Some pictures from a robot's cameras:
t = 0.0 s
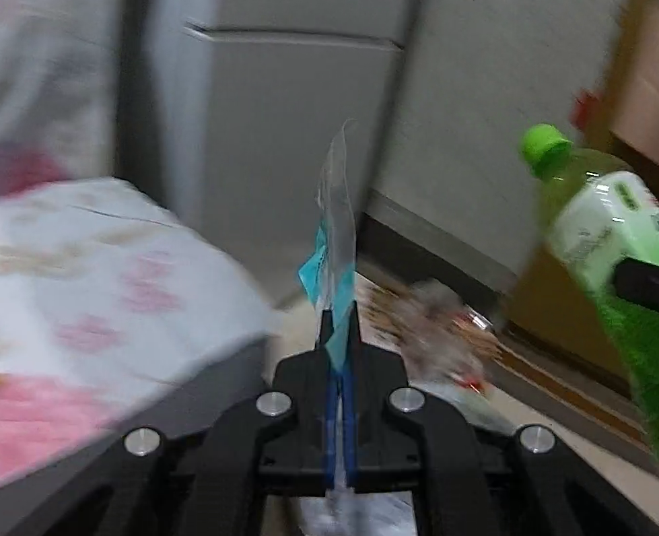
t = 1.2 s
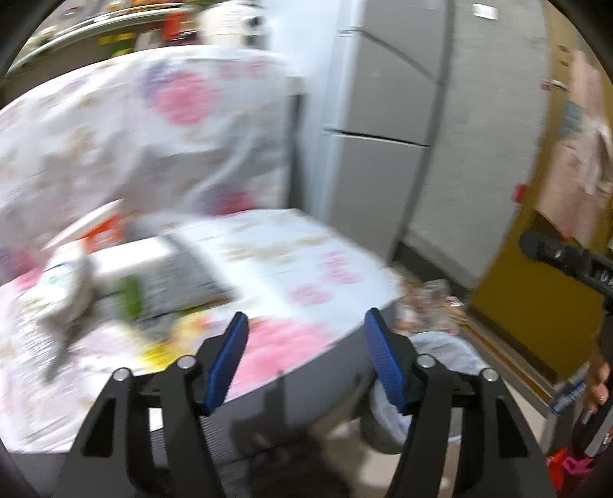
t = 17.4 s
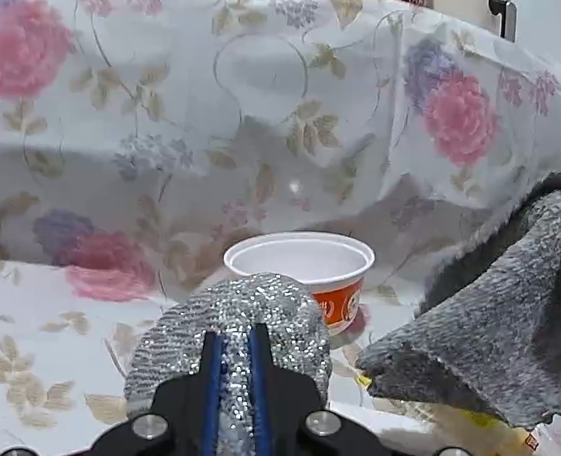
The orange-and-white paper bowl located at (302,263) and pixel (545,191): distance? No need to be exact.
approximately 279 millimeters

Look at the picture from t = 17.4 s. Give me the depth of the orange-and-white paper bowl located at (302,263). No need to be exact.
approximately 446 millimeters

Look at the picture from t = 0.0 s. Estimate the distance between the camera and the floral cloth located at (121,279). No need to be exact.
approximately 278 millimeters

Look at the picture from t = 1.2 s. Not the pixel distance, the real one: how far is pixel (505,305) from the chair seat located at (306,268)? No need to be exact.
approximately 898 millimeters

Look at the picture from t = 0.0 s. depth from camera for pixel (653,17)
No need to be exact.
approximately 431 millimeters

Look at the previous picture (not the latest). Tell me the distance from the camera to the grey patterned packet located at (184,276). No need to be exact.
approximately 235 millimeters

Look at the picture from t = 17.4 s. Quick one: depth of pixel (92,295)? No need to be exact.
approximately 423 millimeters

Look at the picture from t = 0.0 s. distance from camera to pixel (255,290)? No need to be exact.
approximately 307 millimeters

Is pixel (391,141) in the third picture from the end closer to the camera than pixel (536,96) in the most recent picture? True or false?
false

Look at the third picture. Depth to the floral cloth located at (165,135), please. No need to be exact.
approximately 386 millimeters

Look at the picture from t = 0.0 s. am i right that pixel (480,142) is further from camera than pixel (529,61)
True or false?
true

